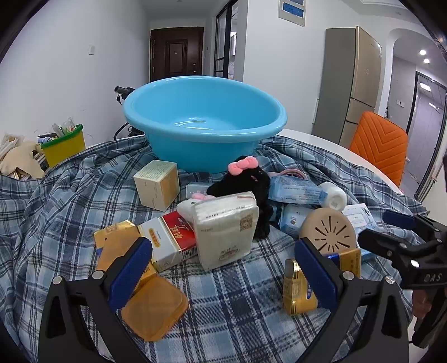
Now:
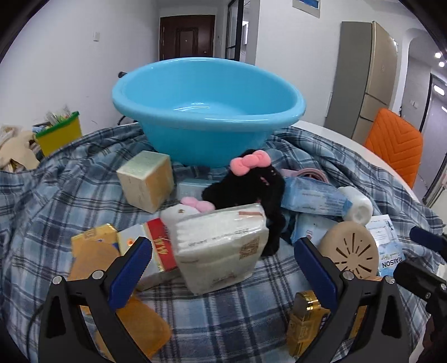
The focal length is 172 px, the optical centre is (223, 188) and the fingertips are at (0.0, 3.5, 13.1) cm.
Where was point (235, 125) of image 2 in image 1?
[229, 137]
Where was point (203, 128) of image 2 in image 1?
[202, 140]
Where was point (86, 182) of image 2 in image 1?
[101, 188]
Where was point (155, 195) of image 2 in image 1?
[166, 195]
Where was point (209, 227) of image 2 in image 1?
[218, 206]
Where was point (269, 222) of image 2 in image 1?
[260, 210]
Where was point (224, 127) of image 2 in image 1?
[219, 139]
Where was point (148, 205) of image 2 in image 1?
[160, 204]
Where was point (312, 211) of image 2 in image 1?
[293, 201]
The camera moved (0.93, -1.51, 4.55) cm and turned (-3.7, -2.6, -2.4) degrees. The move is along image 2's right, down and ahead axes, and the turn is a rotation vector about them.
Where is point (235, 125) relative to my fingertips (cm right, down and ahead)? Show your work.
Same point in image 1: (229, 137)
Lens distortion: small
Without the rotation = (229, 137) rotated by (3.7, 2.6, 2.4) degrees = (239, 125)
Shift in x = 239 - 235 = 4 px, too small to triangulate
Depth ≈ 14.4 cm
Right of the camera ≈ 1.1 cm
Down from the camera ≈ -5.6 cm
From the fingertips = (right, down, depth) - fingertips = (1.1, -5.6, 14.4) - (0.0, 3.5, 13.1) = (1.1, -9.1, 1.3) cm
Would closing now pinch that exact spot? no
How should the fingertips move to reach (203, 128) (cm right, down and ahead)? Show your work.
Same point in image 1: (202, 140)
Lens distortion: small
Without the rotation = (202, 140) rotated by (3.7, 2.6, 2.4) degrees = (212, 127)
Shift in x = 212 - 203 = 9 px, too small to triangulate
Depth ≈ 14.3 cm
Right of the camera ≈ -1.8 cm
Down from the camera ≈ -5.2 cm
From the fingertips = (right, down, depth) - fingertips = (-1.8, -5.2, 14.3) - (0.0, 3.5, 13.1) = (-1.8, -8.7, 1.2) cm
Would closing now pinch that exact spot? no
